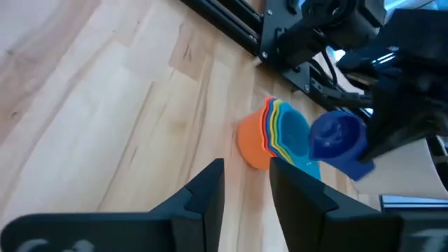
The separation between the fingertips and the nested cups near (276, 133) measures 15.2 cm.
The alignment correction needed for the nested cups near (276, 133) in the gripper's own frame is 4.6 cm right and 3.6 cm down.
